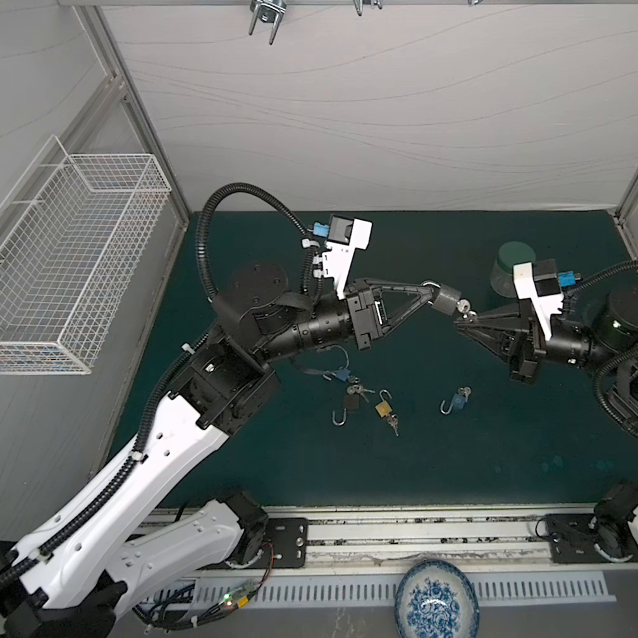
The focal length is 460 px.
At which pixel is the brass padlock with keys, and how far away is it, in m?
(384, 410), 0.892 m
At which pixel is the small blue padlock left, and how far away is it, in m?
(343, 374), 0.940 m
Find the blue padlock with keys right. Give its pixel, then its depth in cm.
(459, 399), 90.3 cm
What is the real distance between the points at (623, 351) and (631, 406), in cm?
6.0
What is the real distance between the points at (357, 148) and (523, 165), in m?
0.416
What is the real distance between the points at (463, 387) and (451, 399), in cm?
3.7
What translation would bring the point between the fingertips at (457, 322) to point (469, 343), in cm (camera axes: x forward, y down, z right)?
-0.3, 2.5, 1.5
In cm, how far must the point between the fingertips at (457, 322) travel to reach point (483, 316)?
3.5
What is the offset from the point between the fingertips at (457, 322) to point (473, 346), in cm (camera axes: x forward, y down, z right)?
-0.4, 2.9, 2.0
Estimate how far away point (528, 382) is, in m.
0.553
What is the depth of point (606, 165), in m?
1.172
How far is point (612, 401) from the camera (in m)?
0.518
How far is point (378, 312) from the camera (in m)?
0.518
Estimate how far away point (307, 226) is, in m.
0.521
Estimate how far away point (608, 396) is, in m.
0.518
